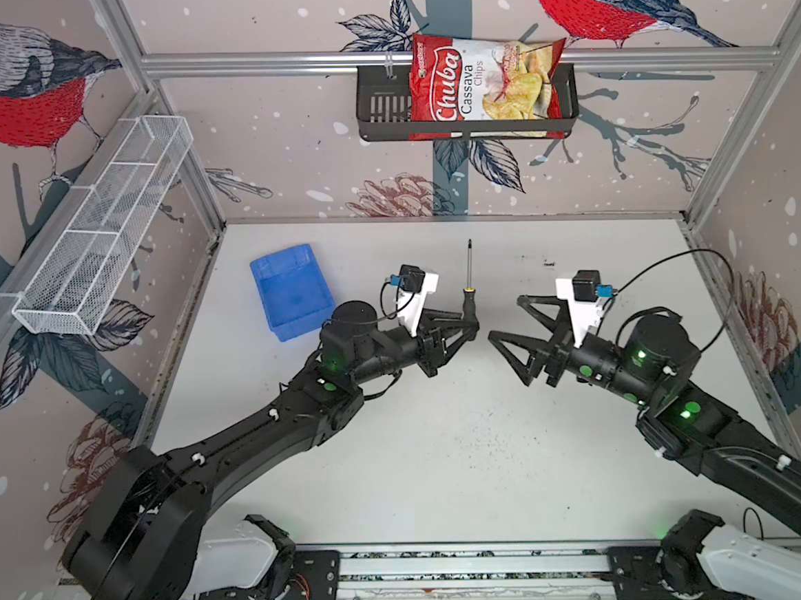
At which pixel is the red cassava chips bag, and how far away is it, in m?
(451, 78), 0.888 m
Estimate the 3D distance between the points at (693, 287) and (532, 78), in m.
0.607
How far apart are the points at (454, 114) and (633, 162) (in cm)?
50.8
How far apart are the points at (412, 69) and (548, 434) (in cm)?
69.6
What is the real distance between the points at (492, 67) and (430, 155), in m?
0.316
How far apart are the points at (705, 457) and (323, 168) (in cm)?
94.2
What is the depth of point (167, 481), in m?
0.454
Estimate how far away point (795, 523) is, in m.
0.481
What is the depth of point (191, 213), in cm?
118.3
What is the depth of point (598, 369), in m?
0.613
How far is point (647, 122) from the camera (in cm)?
107.8
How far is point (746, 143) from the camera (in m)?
1.067
